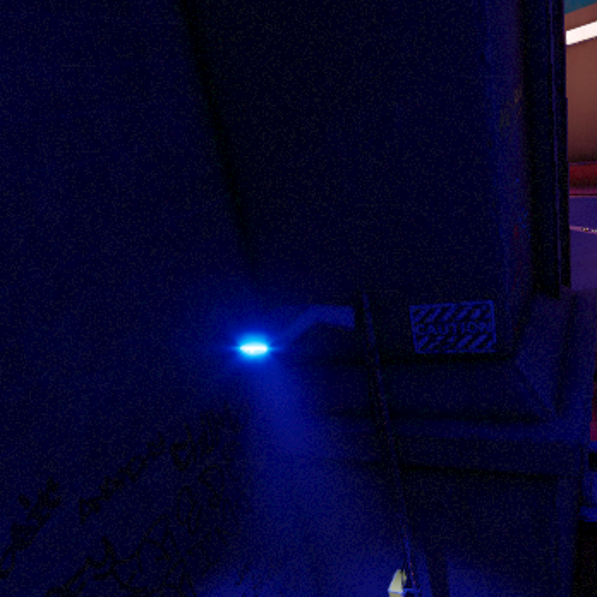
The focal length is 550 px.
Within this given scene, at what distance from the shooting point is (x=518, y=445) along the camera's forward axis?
578 cm

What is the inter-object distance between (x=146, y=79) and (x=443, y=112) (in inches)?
116

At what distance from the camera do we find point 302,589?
25.5 ft

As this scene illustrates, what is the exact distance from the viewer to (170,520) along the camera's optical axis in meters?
5.43

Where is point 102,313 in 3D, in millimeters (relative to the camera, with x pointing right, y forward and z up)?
(-1823, 4948, -152)

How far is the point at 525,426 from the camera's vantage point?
5866 millimetres

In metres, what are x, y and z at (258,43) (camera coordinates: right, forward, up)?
(-0.47, 6.32, 2.62)

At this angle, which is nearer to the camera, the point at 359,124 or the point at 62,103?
the point at 62,103

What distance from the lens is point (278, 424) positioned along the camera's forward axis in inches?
280

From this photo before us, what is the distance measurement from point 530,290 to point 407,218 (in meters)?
2.62

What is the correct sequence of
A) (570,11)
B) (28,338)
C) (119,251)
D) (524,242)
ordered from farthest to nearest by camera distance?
(570,11) > (524,242) > (119,251) > (28,338)

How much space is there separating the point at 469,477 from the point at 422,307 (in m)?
2.09

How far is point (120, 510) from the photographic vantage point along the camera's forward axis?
4848mm

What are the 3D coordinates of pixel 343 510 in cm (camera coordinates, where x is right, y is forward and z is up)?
(63, 748, -302)

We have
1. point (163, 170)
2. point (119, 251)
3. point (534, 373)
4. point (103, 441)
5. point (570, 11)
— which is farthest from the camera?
point (570, 11)

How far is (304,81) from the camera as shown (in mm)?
6246

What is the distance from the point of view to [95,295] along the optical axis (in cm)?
490

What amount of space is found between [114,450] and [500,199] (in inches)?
176

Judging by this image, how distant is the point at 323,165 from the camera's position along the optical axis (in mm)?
6450

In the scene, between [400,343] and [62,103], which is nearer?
[62,103]

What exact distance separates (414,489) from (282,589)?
2.42 metres

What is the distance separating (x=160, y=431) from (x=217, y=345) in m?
1.37
